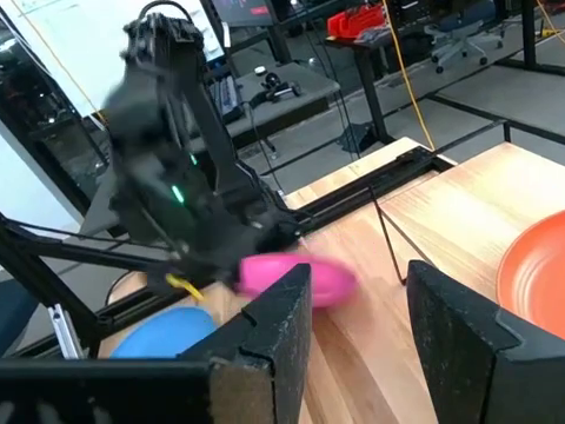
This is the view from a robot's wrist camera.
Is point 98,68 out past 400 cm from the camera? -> no
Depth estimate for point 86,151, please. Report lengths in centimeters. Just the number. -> 346.9
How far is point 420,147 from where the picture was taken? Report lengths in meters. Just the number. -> 0.820
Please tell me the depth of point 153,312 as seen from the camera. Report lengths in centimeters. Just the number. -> 74.3
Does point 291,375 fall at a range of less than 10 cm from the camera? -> yes
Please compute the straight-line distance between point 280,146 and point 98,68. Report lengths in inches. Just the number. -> 59.0
